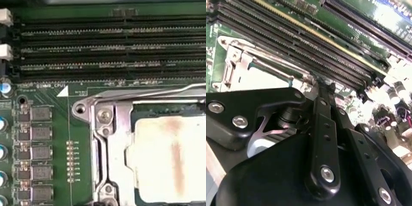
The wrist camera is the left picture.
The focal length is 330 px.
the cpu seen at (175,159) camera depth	17.5 cm.
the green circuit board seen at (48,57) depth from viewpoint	18.4 cm.
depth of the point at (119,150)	17.4 cm.
